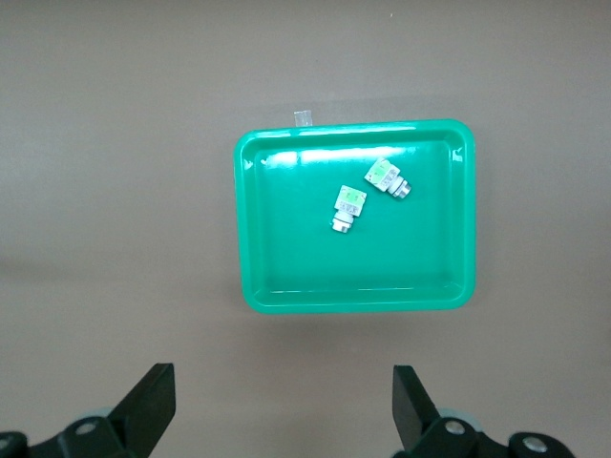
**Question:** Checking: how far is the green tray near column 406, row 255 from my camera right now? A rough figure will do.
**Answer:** 22 inches

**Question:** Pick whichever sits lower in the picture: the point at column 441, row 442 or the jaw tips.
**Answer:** the point at column 441, row 442

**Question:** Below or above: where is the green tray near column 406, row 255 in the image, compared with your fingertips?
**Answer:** above

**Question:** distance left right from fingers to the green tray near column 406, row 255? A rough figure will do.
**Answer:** 6 inches right

